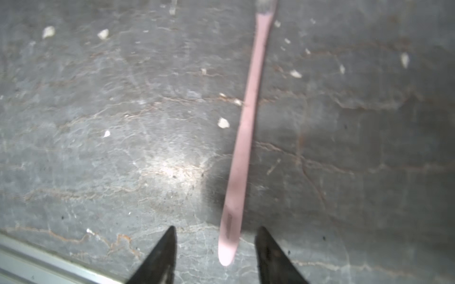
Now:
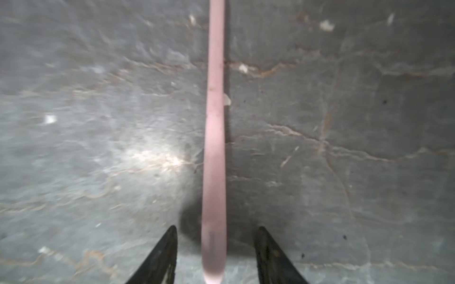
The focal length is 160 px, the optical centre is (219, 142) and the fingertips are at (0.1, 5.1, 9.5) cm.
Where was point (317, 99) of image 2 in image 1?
[293, 125]
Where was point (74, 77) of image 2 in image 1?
[125, 106]
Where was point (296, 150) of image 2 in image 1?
[278, 162]
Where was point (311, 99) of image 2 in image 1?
[288, 124]
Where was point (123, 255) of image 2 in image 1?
[145, 239]
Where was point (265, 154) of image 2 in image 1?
[254, 164]
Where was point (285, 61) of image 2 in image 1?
[267, 98]
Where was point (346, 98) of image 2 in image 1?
[314, 124]
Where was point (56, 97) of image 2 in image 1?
[112, 119]
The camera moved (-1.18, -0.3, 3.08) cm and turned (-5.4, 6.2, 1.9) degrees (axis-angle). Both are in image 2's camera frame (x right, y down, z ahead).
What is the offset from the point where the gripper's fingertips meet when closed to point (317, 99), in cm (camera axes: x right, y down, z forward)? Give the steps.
Match in image 1: (293, 125)
Lens distortion: small
Without the rotation = (293, 125) rotated by (5.4, -6.2, -1.9) degrees = (273, 108)
Disparity in x = 273 - 317 = -44 px
Pixels from centre = 273 - 219 = 54 px
Depth = (focal length × move right - pixels from centre × move ahead) / disparity = (160 × (-1.18) - 54 × 3.08) / (-44) = (-188.8 - 166.32) / (-44) = -355.12 / (-44) = 8.1 cm
Right of the camera ≈ 5.0 cm
Down from the camera ≈ -2.0 cm
Offset = (right, down, depth) - fingertips = (5.0, -2.0, 8.1) - (0.1, 5.1, 9.5) = (4.9, -7.1, -1.4) cm
Between the fingers? no
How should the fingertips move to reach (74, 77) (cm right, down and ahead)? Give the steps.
Match in image 1: (125, 106)
Lens distortion: small, but non-square pixels can throw off triangulation
Depth ≈ 8.4 cm
Right of the camera ≈ -7.6 cm
Down from the camera ≈ -3.2 cm
Offset = (right, down, depth) - fingertips = (-7.6, -3.2, 8.4) - (0.1, 5.1, 9.5) = (-7.7, -8.3, -1.1) cm
Between the fingers? no
